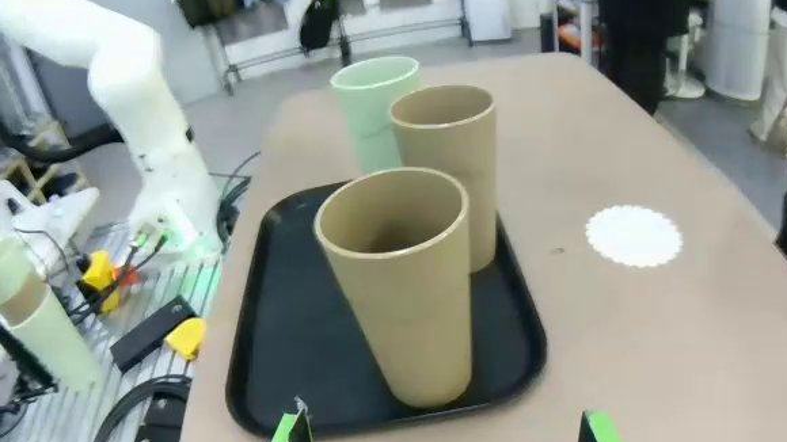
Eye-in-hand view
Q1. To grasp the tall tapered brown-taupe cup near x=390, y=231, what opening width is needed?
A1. The tall tapered brown-taupe cup near x=390, y=231: about 74 millimetres.

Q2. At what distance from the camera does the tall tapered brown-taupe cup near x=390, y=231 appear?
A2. About 319 millimetres from the camera.

